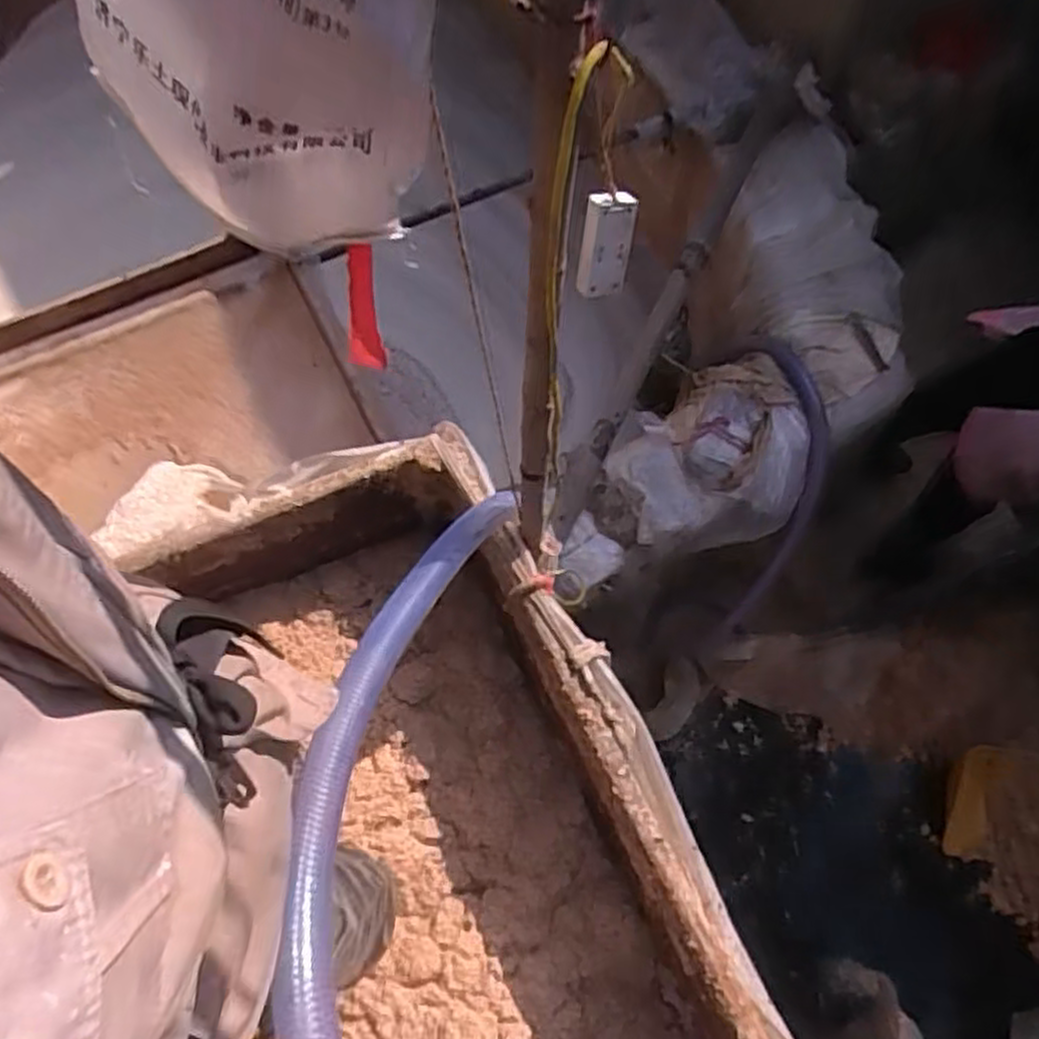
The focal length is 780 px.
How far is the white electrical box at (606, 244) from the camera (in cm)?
75.1
